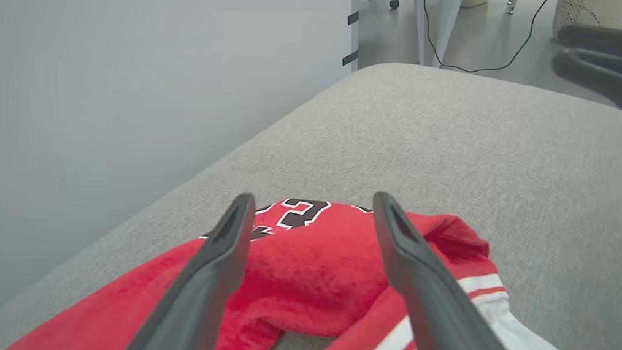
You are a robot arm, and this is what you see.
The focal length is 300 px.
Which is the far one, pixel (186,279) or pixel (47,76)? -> pixel (47,76)
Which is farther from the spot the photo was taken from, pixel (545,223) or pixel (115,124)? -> pixel (115,124)
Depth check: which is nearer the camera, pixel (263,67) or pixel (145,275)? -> pixel (145,275)
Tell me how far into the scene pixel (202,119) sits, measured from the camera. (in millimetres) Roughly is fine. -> 536
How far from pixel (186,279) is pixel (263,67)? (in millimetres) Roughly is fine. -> 565
